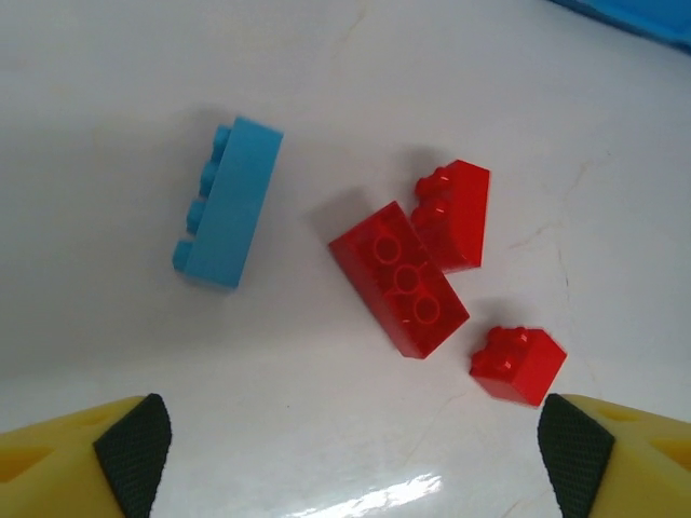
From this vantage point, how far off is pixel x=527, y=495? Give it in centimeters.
21.7
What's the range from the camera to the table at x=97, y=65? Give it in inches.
6.9
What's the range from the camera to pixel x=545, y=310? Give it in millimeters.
238
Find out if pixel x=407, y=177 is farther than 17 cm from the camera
Yes.
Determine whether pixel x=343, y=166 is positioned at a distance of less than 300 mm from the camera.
Yes.
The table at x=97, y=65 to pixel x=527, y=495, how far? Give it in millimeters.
286
